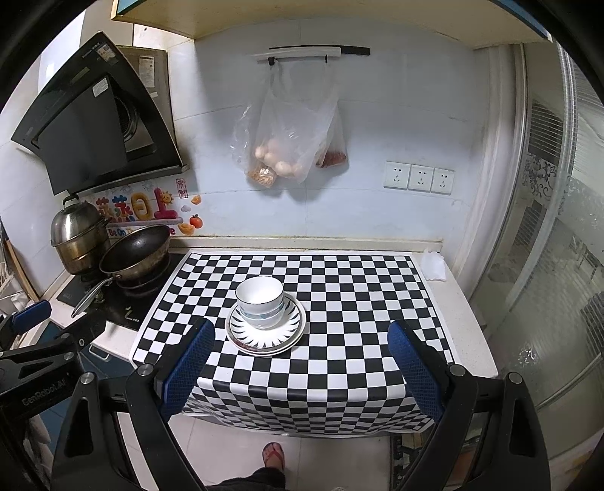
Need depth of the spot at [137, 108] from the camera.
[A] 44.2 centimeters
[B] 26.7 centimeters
A
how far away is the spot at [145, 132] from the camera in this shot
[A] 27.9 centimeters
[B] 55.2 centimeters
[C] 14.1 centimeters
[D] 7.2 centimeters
B
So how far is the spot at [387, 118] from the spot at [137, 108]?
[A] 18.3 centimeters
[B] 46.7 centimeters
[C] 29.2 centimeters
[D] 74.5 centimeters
D
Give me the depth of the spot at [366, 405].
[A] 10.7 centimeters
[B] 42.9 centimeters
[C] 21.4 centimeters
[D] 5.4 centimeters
B
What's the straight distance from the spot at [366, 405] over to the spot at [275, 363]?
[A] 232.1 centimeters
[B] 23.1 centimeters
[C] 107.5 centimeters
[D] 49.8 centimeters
B
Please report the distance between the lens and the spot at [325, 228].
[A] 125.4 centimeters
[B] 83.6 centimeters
B
